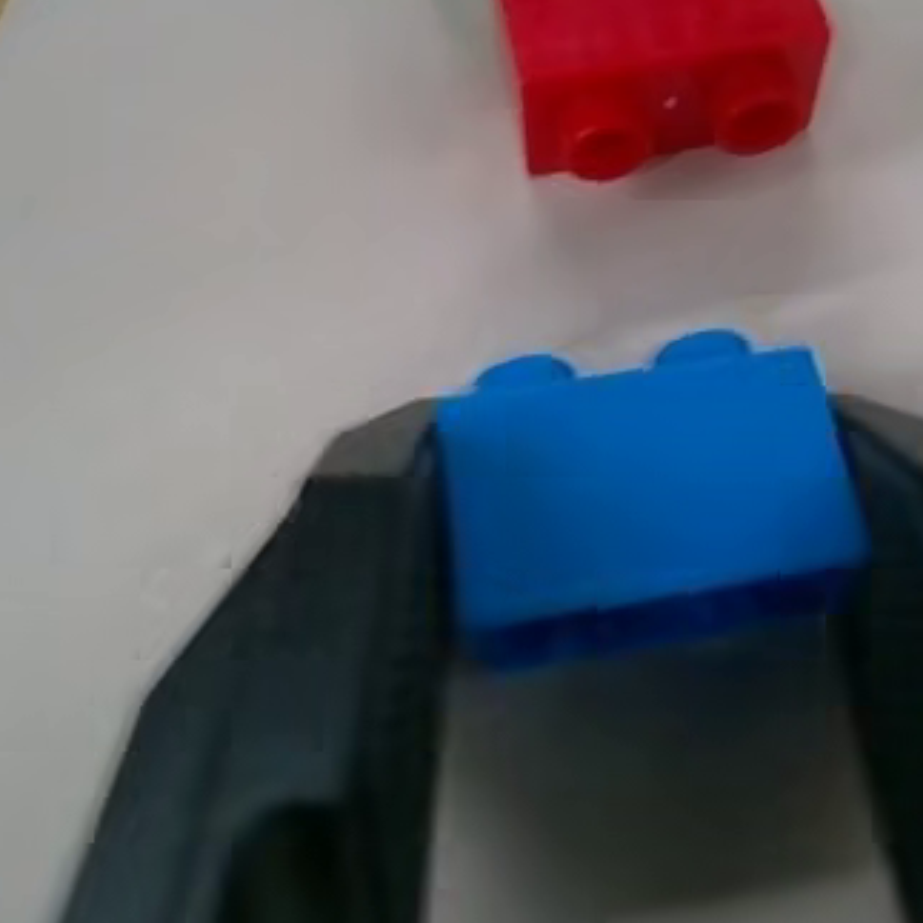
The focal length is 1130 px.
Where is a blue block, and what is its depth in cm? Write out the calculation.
Pixel: (652, 495)
Endpoints: (445, 524), (843, 458)
Size in pixels = √((843 − 445)² + (524 − 458)²) = 403 px
Physical size ≈ 3.0 cm
Depth = focal length × physical size ÷ size in pixels = 1130 × 3.0 ÷ 403 = 8.4 cm
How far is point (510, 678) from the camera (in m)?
0.098
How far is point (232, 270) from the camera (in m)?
0.124
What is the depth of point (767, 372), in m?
0.089
